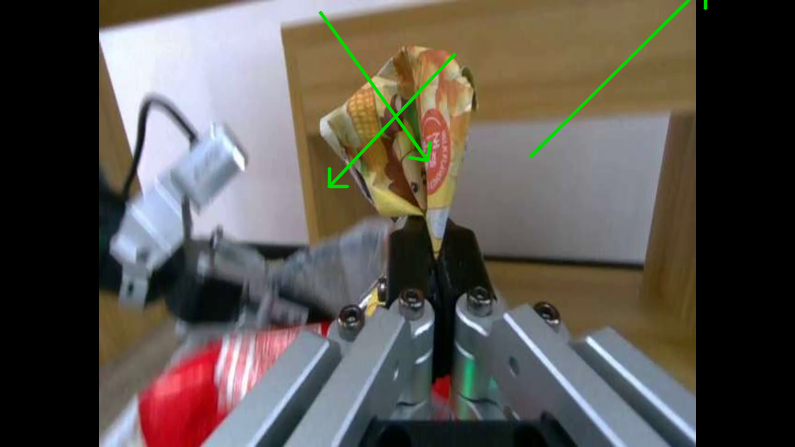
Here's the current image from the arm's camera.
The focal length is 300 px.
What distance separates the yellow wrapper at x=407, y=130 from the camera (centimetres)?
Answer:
About 13.0 centimeters
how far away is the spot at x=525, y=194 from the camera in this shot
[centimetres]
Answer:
About 75.3 centimeters
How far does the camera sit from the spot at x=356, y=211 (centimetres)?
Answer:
About 47.0 centimeters
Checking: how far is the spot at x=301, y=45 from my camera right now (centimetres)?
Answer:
About 32.2 centimeters
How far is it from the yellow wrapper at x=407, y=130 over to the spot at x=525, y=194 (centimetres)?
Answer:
About 69.8 centimeters
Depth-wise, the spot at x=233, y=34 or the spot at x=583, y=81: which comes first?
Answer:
The spot at x=583, y=81
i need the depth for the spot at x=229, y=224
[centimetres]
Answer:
About 104.8 centimeters
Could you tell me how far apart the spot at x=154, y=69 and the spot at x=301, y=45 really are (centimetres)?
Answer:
About 94.7 centimeters
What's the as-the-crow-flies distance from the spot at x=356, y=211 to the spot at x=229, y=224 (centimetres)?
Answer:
About 78.1 centimeters
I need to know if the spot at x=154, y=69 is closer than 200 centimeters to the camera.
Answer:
Yes
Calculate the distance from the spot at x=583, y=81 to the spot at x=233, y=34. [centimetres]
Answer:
About 90.7 centimeters
